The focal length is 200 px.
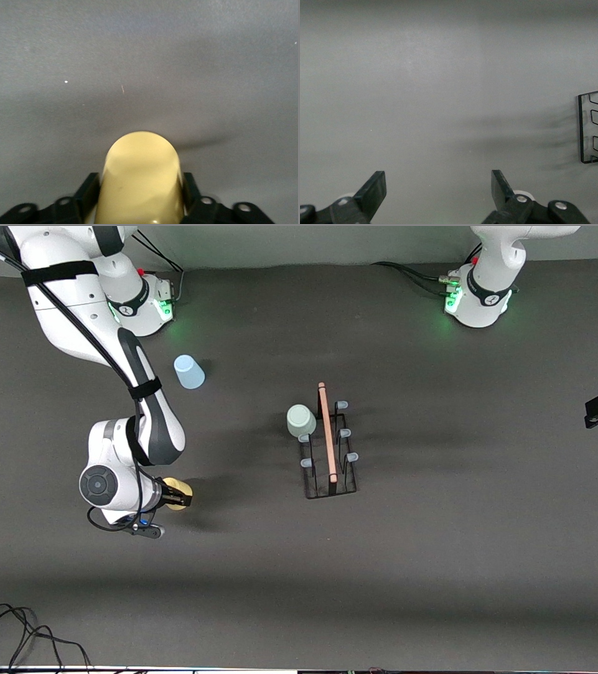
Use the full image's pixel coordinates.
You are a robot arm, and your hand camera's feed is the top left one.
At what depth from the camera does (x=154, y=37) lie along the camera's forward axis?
15.0cm

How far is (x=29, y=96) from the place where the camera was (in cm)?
16.0

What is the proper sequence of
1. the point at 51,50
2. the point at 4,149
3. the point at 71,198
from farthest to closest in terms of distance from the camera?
the point at 4,149 > the point at 51,50 > the point at 71,198

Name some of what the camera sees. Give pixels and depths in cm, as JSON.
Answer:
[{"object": "yellow cup", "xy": [140, 174], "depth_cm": 13.2}]

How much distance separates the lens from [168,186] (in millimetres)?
129

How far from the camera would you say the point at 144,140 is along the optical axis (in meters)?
0.162

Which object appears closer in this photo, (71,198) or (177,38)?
(71,198)

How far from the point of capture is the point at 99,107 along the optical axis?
16.6cm

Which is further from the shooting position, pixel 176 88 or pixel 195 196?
pixel 176 88

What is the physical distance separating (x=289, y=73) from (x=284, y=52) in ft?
0.063

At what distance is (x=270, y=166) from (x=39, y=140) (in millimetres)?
222

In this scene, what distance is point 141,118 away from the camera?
170 millimetres

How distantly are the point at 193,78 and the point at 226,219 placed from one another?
0.339ft

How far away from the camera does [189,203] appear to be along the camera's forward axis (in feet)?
0.395

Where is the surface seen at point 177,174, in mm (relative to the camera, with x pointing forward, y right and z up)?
(147, 22, -48)

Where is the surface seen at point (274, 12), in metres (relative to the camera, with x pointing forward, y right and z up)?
(0.148, 0.096, 0.076)

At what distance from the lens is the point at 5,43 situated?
14.7 centimetres
